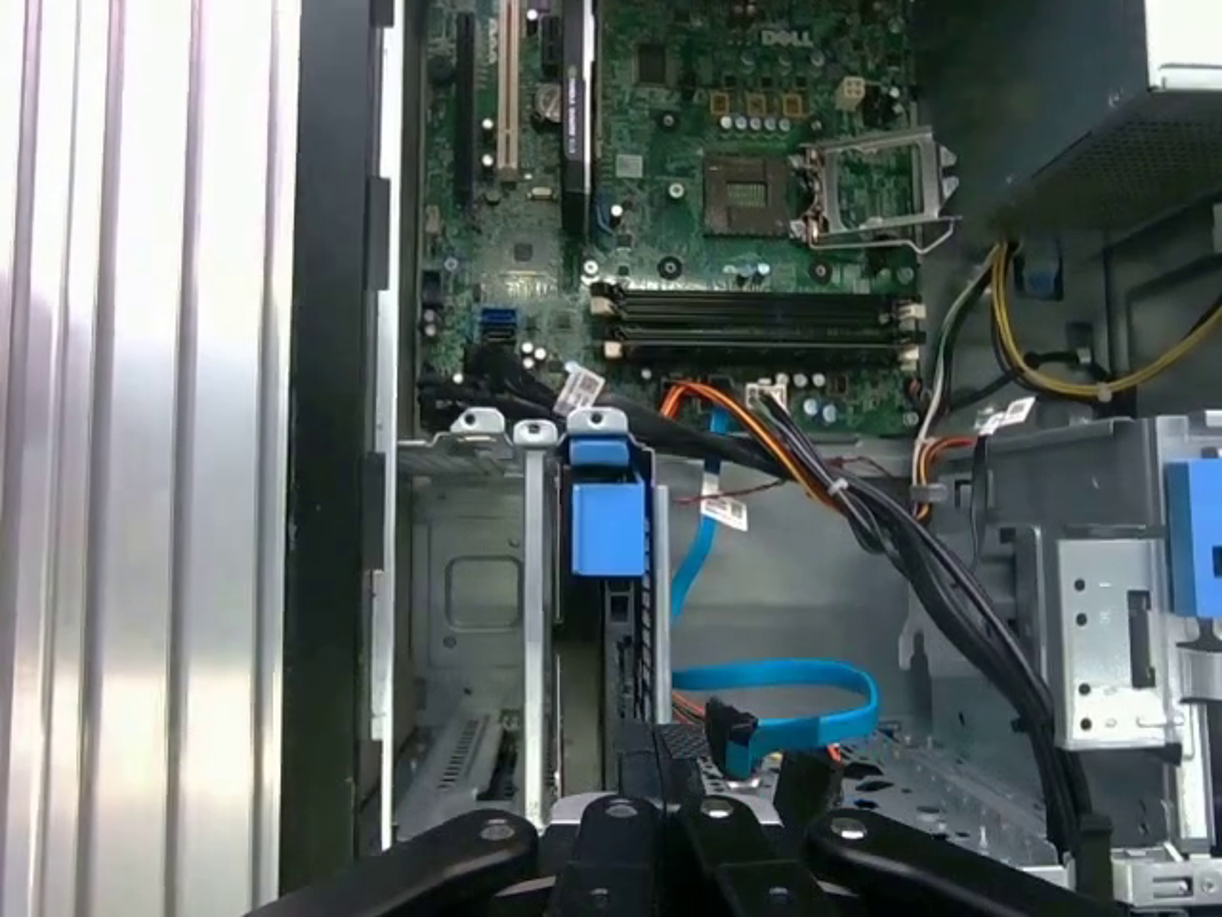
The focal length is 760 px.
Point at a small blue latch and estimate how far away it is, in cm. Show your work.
Location: (1194, 482)
Edges: (1194, 461), (1194, 616)
Apparent size = 616 − 461 = 155 px
Actual size ≈ 4.5 cm
Distance = focal length × actual size ÷ apparent size = 760 × 4.5 ÷ 155 = 22.1 cm
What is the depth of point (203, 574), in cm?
36.0
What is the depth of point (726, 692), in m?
0.369
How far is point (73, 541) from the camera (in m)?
0.357
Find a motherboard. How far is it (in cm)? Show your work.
Location: (676, 186)
Edges: (424, 202), (924, 219)
Apparent size = √((924 − 424)² + (219 − 202)²) = 500 px
Actual size ≈ 23.7 cm
Distance = focal length × actual size ÷ apparent size = 760 × 23.7 ÷ 500 = 36.0 cm
